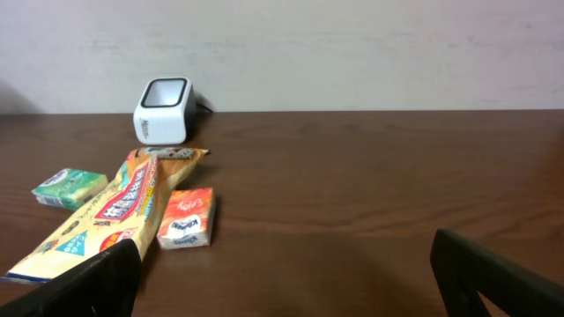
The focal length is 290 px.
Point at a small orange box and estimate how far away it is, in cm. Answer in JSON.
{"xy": [185, 230], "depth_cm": 29.0}
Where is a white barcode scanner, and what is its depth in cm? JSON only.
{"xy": [165, 110], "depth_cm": 47.6}
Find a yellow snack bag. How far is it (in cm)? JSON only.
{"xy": [120, 216], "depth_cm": 30.1}
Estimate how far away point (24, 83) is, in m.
0.62
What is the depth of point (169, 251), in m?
0.30
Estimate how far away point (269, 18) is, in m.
0.52
